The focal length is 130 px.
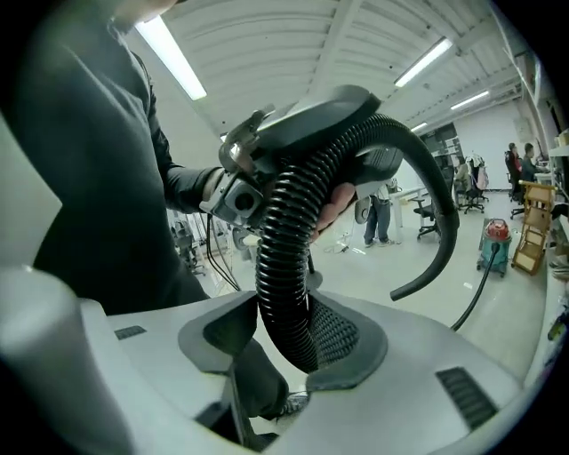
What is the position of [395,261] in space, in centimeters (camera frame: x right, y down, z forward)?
(142.8, 45.8, 137.0)

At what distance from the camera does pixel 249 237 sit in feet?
4.804

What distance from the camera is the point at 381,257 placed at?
62.27 inches

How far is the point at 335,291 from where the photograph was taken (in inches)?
50.59

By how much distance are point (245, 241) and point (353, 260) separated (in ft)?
4.915

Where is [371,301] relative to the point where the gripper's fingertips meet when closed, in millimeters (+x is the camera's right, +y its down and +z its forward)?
(807, 630, 872)

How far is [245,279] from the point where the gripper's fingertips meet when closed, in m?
2.316

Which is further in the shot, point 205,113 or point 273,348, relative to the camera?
point 205,113

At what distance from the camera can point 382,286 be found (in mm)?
1091

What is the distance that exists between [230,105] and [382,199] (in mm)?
2945

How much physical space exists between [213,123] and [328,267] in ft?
10.594

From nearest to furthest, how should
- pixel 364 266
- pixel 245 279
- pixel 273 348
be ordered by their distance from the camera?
1. pixel 273 348
2. pixel 364 266
3. pixel 245 279

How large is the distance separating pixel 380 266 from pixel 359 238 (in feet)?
3.657

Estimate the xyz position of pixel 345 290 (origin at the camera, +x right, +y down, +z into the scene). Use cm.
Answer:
(66.9, 67.9, 125.5)

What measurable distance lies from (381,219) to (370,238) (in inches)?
15.17

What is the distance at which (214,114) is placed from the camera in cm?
184.1

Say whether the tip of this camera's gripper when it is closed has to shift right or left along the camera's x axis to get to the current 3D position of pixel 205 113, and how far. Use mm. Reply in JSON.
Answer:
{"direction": "left", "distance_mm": 1296}

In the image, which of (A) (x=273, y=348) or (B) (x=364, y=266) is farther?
(B) (x=364, y=266)

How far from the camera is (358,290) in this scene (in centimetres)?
118.6

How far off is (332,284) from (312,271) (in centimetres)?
40.6

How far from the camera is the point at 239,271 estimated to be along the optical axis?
2580 millimetres

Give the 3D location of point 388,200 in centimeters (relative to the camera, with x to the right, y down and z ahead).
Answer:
(167.3, -38.8, 175.8)

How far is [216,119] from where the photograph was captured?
6.509 feet

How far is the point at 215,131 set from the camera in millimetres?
2285

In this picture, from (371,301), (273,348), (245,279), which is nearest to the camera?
(273,348)

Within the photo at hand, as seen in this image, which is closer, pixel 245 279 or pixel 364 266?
pixel 364 266
